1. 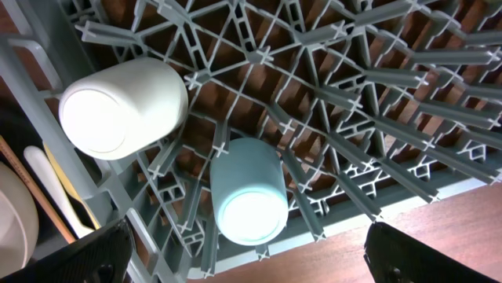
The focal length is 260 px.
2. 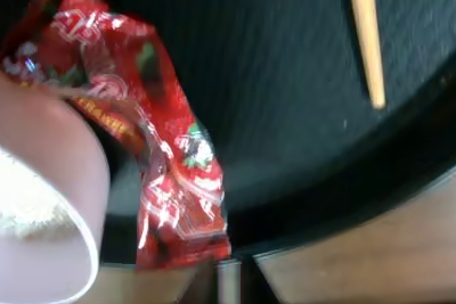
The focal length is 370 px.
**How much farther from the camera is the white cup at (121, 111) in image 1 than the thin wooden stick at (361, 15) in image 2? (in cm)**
5.3 cm

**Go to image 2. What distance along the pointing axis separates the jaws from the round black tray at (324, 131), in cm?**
6.4 cm

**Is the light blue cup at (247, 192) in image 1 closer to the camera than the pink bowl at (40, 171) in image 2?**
No

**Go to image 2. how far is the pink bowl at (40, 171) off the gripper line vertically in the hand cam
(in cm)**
1.5 cm up

